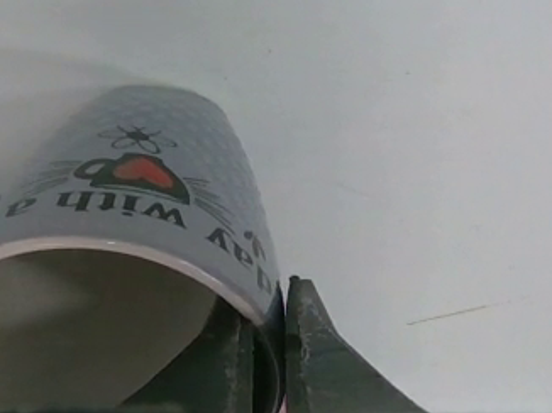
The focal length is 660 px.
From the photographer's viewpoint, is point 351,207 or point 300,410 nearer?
point 300,410

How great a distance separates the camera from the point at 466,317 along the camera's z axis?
22.4cm

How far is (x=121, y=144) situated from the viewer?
0.134 metres

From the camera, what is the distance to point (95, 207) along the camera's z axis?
113 millimetres

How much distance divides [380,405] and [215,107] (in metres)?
0.122

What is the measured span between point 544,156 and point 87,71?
133 millimetres

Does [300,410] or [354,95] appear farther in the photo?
[354,95]

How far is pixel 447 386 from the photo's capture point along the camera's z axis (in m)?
0.242

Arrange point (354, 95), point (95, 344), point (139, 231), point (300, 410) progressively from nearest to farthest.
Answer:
point (300, 410) < point (139, 231) < point (95, 344) < point (354, 95)

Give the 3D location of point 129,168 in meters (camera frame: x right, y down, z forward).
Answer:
(-0.028, -0.007, 0.126)

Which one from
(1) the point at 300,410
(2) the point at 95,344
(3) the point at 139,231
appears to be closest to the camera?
(1) the point at 300,410

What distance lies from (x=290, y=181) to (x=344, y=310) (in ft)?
0.175

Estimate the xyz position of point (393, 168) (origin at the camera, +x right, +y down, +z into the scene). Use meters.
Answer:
(0.035, -0.011, 0.195)

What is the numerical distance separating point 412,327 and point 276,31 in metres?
0.113

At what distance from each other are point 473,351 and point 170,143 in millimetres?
145

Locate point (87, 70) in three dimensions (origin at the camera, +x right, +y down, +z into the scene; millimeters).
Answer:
(-53, -38, 185)

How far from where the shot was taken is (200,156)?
14.3 centimetres

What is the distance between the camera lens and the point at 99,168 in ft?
0.408

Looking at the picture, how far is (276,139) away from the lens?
0.193 m

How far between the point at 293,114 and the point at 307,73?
13 mm

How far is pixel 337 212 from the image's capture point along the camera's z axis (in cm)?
20.5

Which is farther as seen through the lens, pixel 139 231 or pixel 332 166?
pixel 332 166

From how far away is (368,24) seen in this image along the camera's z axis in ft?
0.569
